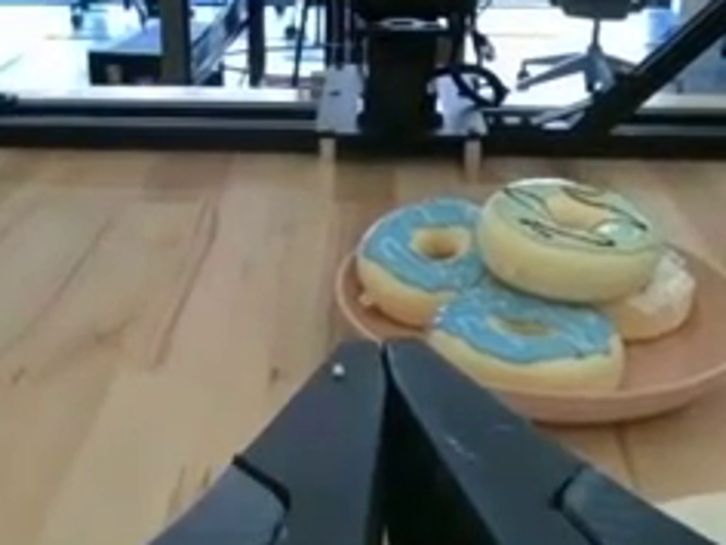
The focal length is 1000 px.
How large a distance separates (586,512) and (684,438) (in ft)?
1.22

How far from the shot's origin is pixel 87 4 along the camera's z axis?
3.46 m

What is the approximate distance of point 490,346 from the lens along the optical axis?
413 mm

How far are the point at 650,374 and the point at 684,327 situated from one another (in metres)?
0.04

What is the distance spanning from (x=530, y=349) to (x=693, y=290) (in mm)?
132

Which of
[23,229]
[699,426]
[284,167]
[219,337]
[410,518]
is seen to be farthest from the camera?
[284,167]

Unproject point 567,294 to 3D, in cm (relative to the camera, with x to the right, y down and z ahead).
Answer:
(8.7, 0.9, 43.8)

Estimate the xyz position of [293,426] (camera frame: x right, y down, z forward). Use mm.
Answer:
(-6, 13, 83)

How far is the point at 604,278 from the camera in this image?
17.17 inches

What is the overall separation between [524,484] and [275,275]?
0.48 m

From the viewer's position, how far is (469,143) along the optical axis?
717 mm

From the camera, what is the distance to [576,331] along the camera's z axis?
424mm

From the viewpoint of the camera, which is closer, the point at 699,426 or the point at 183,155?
the point at 699,426

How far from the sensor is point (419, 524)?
0.281 ft

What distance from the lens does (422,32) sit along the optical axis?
714mm

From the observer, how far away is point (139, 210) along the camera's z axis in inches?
25.05

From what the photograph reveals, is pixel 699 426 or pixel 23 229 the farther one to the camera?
pixel 23 229

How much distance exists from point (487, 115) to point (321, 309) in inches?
11.55

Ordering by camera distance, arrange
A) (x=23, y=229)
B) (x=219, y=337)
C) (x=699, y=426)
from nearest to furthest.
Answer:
1. (x=699, y=426)
2. (x=219, y=337)
3. (x=23, y=229)

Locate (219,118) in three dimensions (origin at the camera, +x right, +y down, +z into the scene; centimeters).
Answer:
(-11.1, -11.8, 75.6)

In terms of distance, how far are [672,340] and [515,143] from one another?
11.71 inches

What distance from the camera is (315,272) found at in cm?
55.3

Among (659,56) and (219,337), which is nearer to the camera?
(219,337)
